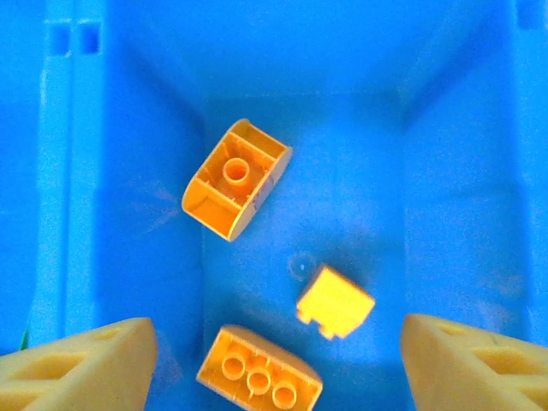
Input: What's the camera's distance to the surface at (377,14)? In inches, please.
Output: 5.7 in
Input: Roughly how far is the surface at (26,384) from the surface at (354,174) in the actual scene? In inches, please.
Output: 7.2 in
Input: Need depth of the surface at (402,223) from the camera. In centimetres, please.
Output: 20.2 cm
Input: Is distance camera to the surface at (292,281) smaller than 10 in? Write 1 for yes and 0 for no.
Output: 1
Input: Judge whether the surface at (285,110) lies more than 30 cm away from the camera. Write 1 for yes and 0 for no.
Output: 0
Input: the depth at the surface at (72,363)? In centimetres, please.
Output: 7.1 cm
